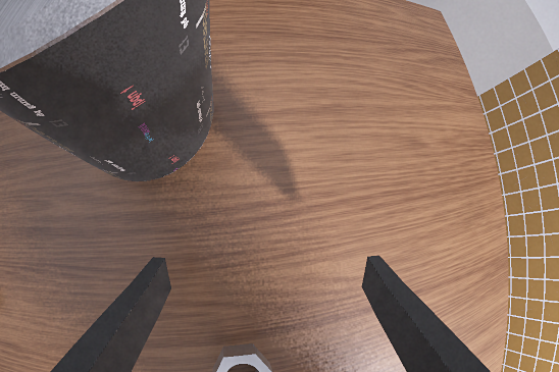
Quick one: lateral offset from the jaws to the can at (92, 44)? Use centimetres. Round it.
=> 3 centimetres to the left.
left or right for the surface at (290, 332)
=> Right.
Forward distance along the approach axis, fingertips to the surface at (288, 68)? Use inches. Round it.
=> 3 inches.
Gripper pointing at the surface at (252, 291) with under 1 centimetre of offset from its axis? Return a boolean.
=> False
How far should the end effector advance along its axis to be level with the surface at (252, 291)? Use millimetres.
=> 19 millimetres.
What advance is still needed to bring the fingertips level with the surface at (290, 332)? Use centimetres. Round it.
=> 1 centimetre.
